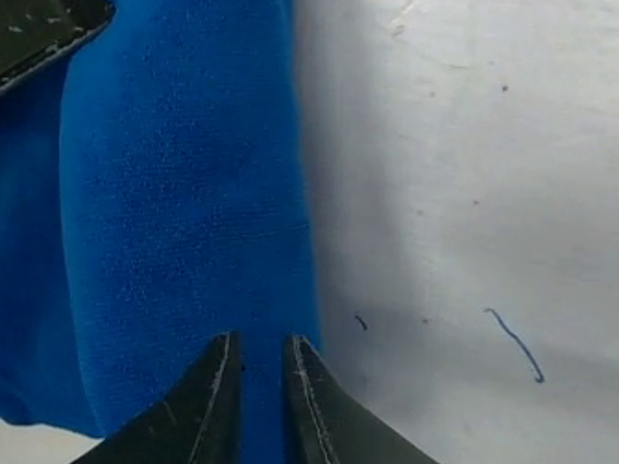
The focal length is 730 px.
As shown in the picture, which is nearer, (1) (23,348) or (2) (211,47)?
(2) (211,47)

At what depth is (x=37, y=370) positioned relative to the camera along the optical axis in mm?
253

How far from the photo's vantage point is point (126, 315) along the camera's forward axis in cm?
17.6

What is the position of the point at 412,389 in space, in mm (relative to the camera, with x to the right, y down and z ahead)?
(30, 46, 212)

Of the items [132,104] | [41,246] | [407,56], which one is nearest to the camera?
[132,104]

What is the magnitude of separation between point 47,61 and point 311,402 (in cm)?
13.0

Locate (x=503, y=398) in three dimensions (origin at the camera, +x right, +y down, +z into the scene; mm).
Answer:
(53, 46, 200)

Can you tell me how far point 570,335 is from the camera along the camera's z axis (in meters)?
0.19

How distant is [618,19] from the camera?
0.17 metres

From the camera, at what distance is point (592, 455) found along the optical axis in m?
0.19

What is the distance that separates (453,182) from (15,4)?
0.12 metres

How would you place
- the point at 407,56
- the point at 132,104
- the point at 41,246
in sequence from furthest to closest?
1. the point at 41,246
2. the point at 407,56
3. the point at 132,104

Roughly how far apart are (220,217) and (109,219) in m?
0.03

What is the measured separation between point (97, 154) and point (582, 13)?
0.12 m

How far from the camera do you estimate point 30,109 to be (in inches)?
9.06

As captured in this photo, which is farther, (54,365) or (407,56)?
(54,365)

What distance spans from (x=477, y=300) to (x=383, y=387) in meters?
0.04

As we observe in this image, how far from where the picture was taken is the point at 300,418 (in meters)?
0.10

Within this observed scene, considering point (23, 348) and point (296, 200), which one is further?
point (23, 348)

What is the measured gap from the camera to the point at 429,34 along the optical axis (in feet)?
0.64

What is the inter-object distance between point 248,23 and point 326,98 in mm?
38

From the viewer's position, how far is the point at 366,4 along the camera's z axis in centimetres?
19.9

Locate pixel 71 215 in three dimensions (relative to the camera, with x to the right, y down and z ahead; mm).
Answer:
(-60, -4, 180)
